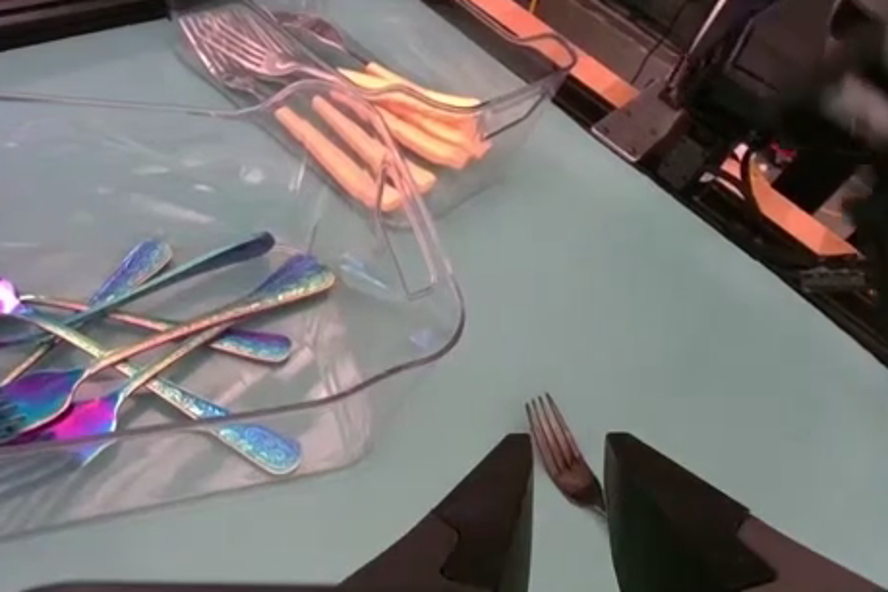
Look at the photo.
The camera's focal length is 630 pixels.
From the fingertips, how far forward (along the gripper axis) is the fork at (x=571, y=474) (millimetres)? No need to be exact.
Around 212 mm
Please give the horizontal and the vertical move that line up the jaws with the fork at (x=571, y=474). Use millimetres. No need to be exact.
Right: 26 mm / down: 132 mm
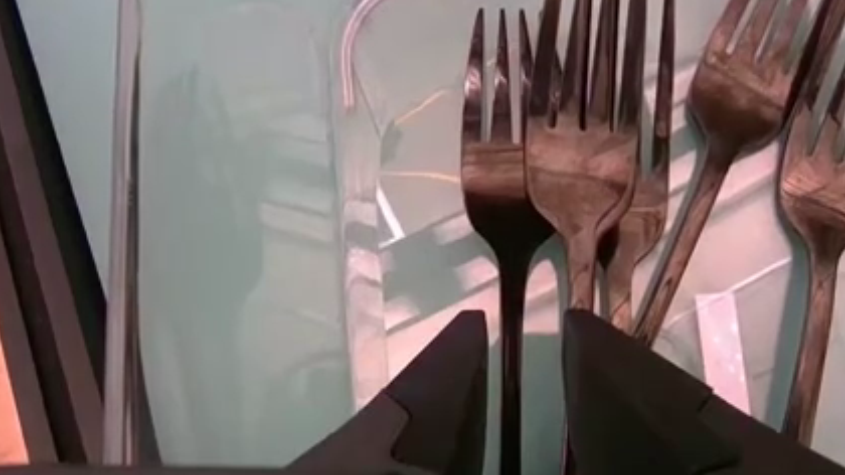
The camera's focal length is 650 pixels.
From the fingertips, how far forward (along the gripper axis) is the dark fork at (x=510, y=224) (millimetres)? No need to be exact.
Around 45 mm
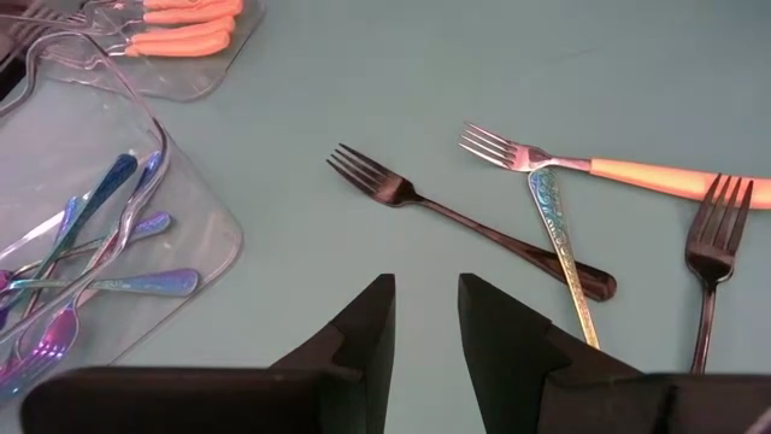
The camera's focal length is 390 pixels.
From the fingertips, how far forward (along the gripper axis) is the iridescent utensil at (x=542, y=179) (millimetres)? No need to be exact.
Around 170 mm
